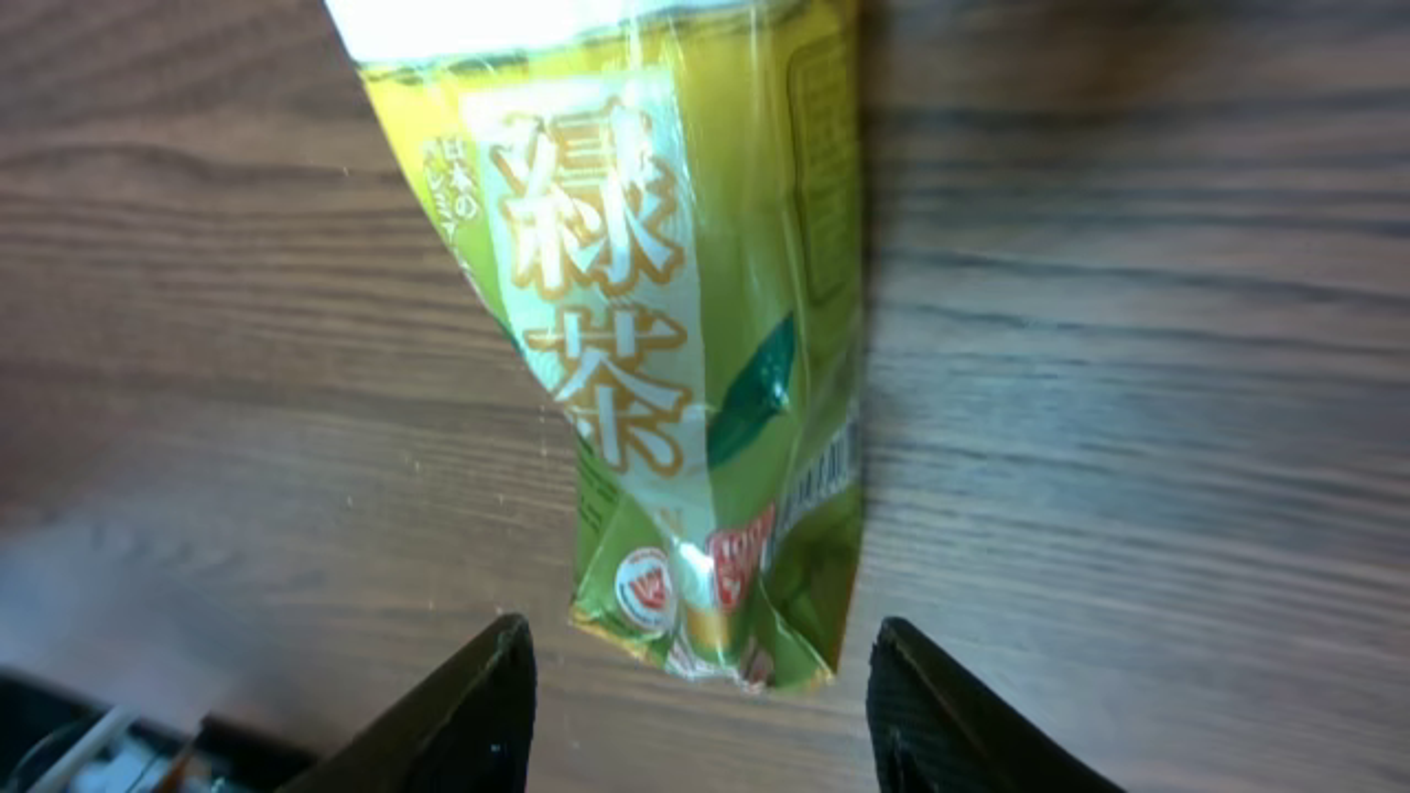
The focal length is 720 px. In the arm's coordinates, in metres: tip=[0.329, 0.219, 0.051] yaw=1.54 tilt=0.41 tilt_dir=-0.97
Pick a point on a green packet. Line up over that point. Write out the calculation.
Green packet: pixel (624, 144)
Where the gripper would land: (718, 600)
Error right in the image ≈ -0.014 m
Error up in the image ≈ 0.060 m
Image right, in the arm's axes = (cos(yaw), sin(yaw)) = (cos(1.54), sin(1.54)) = (0.031, 1.000)
Image up, in the arm's axes = (-sin(yaw), cos(yaw)) = (-1.000, 0.031)
Move = error right × image right + error up × image up = -0.014 × (0.031, 1.000) + 0.060 × (-1.000, 0.031) = (-0.060, -0.012) m
Target = tip + move = (0.329, 0.219) + (-0.060, -0.012) = (0.269, 0.207) m
Distance to move = √((-0.060)² + (-0.012)²) = 0.061 m
Already lined up (within 0.02 m)? 0.061 ≥ 0.02, so no
